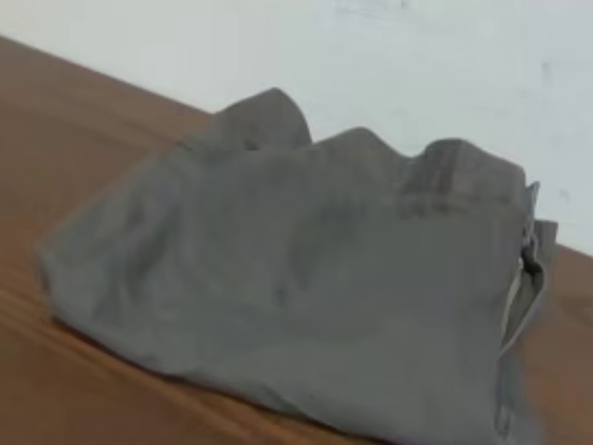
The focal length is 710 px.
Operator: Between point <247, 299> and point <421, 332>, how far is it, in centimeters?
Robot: 9.6 cm.
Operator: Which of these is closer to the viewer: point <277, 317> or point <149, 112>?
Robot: Point <277, 317>.
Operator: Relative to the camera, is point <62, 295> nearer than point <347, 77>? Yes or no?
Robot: Yes.
